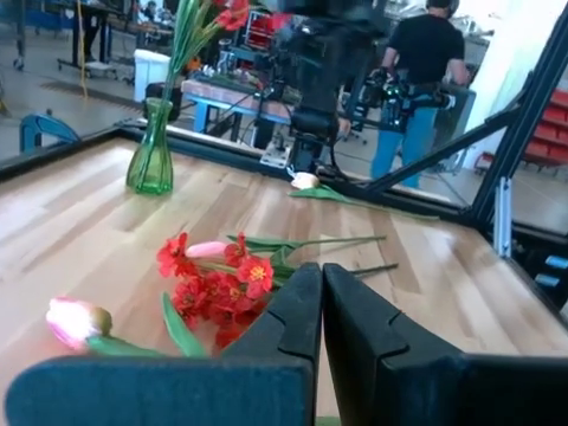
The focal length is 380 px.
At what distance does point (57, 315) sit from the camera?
272 mm

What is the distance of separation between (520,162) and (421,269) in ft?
1.133

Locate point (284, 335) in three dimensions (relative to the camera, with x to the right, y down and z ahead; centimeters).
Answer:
(0.0, 2.1, 6.5)

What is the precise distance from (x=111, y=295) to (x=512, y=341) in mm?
430

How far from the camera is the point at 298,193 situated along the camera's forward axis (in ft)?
2.286

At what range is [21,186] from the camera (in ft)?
1.615

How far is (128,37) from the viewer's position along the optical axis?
4.724m

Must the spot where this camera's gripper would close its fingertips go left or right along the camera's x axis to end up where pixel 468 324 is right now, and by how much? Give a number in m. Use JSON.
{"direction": "right", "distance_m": 0.203}

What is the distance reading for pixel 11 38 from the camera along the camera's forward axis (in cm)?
447.7

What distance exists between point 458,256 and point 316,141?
323mm

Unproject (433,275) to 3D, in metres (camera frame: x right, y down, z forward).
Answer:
(0.211, 0.088, 0.535)

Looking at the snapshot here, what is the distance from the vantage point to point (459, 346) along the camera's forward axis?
0.398m

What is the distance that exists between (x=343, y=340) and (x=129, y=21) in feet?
17.930

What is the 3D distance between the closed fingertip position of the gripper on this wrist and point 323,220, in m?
0.517

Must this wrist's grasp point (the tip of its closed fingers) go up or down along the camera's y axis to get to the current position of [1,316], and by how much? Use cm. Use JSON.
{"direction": "down", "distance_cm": 6.1}

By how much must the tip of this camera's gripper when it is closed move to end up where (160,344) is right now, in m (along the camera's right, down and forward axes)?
(-0.112, 0.087, 0.201)

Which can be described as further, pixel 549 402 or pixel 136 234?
pixel 136 234

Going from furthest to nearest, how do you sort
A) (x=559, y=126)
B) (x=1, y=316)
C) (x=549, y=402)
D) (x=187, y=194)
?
1. (x=559, y=126)
2. (x=187, y=194)
3. (x=1, y=316)
4. (x=549, y=402)

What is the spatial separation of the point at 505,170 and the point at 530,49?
13.245ft

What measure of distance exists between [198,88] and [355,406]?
1925 millimetres

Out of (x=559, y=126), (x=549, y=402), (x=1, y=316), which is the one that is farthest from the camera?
(x=559, y=126)

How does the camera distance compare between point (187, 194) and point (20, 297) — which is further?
point (187, 194)

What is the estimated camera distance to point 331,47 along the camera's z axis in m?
0.514

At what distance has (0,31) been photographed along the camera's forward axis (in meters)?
4.348

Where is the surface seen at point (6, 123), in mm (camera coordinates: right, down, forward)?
(-2375, -764, 3290)

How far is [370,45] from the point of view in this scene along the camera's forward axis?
499mm

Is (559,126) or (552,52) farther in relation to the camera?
(559,126)
